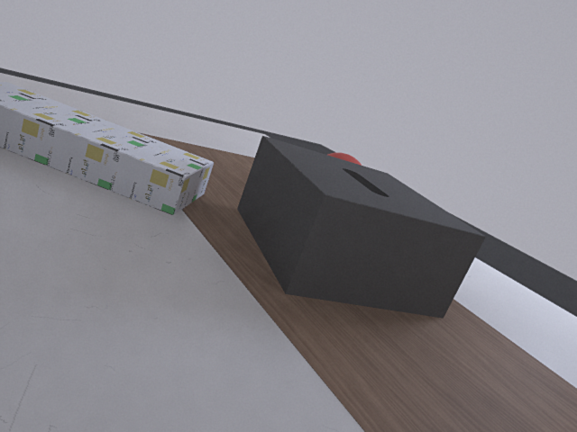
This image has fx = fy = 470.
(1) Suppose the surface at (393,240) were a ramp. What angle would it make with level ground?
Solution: 90°
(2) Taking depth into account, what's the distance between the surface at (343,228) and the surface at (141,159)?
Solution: 6.5 inches
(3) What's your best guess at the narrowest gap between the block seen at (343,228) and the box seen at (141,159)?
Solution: 1.4 inches
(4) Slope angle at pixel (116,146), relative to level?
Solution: 2°
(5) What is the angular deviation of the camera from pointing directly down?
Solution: 73°
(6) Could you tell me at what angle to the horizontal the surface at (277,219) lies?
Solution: 90°
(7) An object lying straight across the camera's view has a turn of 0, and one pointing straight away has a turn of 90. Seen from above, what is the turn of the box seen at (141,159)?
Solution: 8°
